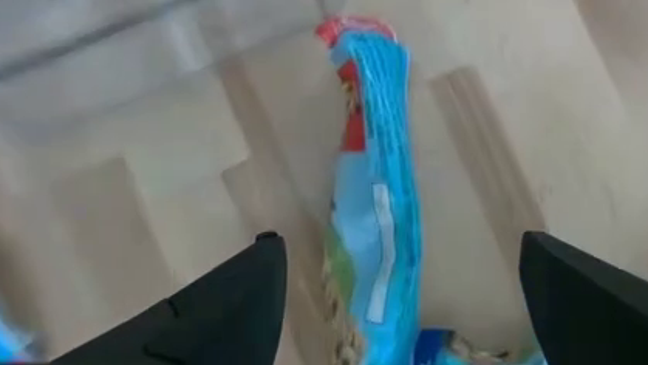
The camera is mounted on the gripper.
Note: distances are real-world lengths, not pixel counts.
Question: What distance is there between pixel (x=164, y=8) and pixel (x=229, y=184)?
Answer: Around 6.9 cm.

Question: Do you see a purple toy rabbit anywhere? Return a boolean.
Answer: False

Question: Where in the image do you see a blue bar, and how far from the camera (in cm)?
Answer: (x=371, y=208), 15.5 cm

